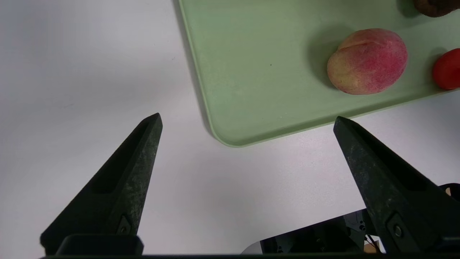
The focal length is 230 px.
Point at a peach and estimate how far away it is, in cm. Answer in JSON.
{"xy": [366, 64], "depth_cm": 22.6}
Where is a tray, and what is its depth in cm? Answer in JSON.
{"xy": [264, 41], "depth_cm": 27.4}
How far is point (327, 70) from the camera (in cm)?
27.3
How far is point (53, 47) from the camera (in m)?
0.25
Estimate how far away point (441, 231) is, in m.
0.06
